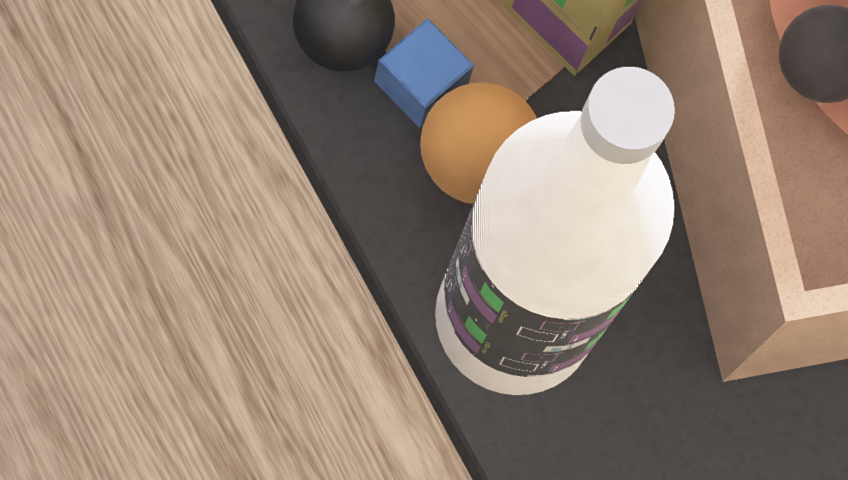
the ball near <469, 135> camera range	103.5 centimetres
the surface at <209, 196> / the bottle near <559, 237> distance	119.5 centimetres
nearer the camera, the bottle near <559, 237> or the block near <422, 71>	The bottle
